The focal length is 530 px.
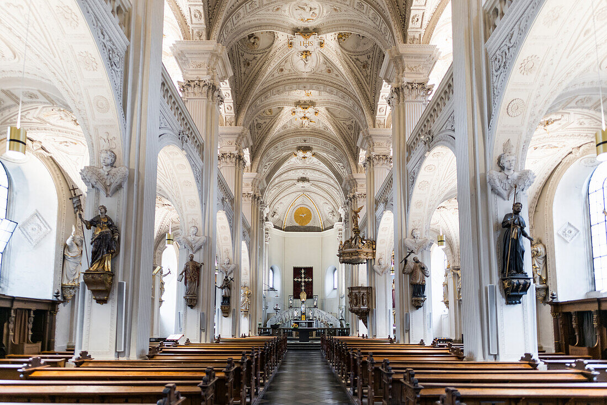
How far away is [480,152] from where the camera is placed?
866cm

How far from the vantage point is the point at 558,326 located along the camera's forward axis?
14883 mm

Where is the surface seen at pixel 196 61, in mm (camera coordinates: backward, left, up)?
(-15703, 3175, 4171)

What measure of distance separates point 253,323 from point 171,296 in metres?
4.50

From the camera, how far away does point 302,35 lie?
19391 millimetres

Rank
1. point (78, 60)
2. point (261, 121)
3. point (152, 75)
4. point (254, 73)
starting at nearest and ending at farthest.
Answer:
point (78, 60), point (152, 75), point (254, 73), point (261, 121)

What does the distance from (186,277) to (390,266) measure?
9.40 metres

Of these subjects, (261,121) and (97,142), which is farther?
(261,121)

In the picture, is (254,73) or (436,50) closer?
(436,50)

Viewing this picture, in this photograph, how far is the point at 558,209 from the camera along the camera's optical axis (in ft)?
53.3

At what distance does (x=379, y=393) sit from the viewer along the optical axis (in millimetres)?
8844

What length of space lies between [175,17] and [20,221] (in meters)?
7.39

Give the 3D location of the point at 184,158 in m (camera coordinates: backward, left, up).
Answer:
(-12.83, 2.89, 1.06)

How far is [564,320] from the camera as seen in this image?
14.7 metres

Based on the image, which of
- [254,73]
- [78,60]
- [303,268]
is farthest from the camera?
[303,268]

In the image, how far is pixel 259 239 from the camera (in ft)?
108

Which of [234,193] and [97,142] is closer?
[97,142]

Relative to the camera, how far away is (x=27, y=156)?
15.4 m

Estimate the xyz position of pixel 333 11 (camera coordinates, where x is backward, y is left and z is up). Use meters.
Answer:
(-18.44, -1.04, 6.62)

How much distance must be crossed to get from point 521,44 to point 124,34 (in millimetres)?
6187

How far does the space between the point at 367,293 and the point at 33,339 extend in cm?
1242

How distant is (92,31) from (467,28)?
20.4 feet

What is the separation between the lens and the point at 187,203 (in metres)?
14.3
